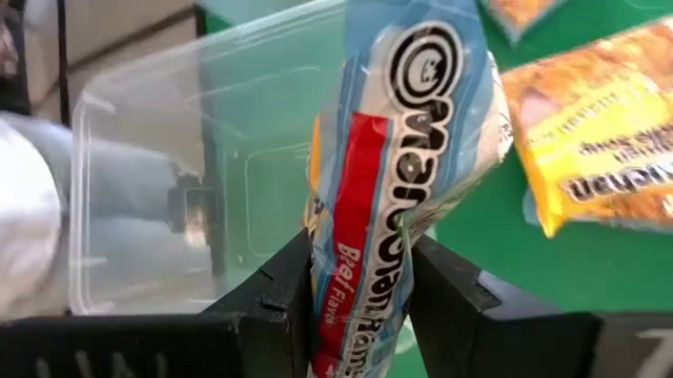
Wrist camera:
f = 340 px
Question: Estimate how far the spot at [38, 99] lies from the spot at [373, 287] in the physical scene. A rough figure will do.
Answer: 2.06m or so.

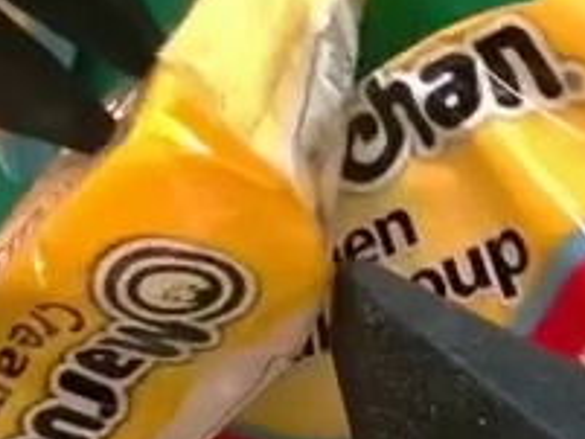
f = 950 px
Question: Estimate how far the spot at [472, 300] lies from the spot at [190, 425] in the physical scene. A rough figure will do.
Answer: 0.04m or so.

